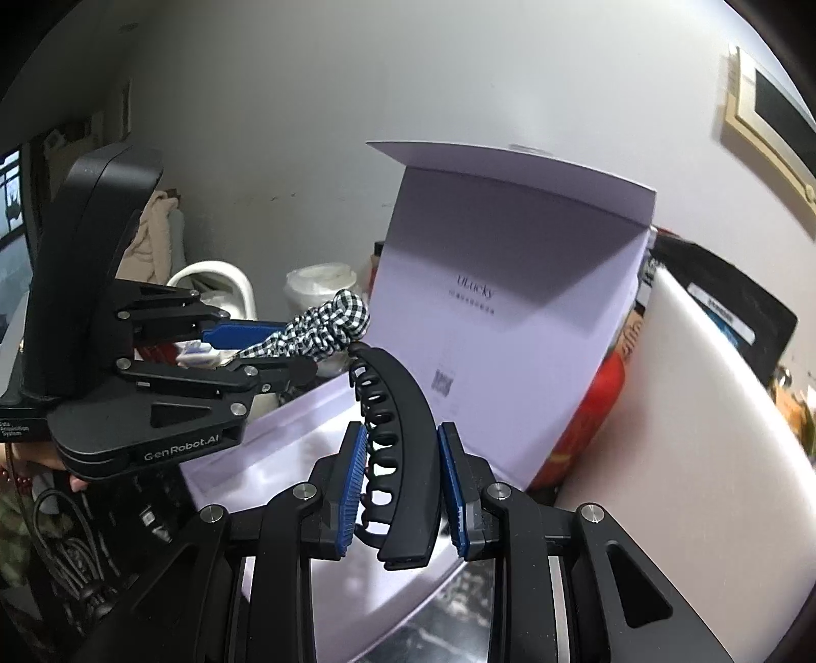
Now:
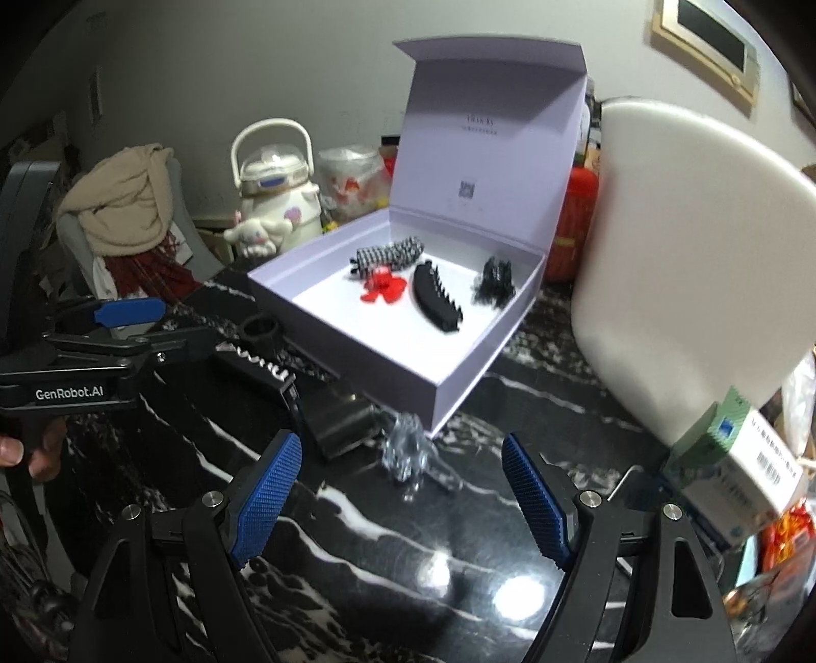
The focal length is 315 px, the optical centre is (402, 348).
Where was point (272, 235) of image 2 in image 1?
hidden
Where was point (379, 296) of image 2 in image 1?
hidden
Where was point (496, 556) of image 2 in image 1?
out of view
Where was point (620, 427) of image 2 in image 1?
out of view
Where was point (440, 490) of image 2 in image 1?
out of view
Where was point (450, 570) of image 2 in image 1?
out of view
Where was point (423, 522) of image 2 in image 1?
out of view
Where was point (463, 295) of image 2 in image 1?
hidden
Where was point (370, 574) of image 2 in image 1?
out of view
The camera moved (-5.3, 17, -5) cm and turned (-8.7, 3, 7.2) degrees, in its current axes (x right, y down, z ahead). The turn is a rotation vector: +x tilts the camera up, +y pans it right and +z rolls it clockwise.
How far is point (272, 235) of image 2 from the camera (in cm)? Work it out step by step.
Match in image 1: hidden, so can't triangulate
Depth ≈ 30.0 cm
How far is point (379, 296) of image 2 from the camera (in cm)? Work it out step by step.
Match in image 1: hidden, so can't triangulate
Depth ≈ 33.9 cm
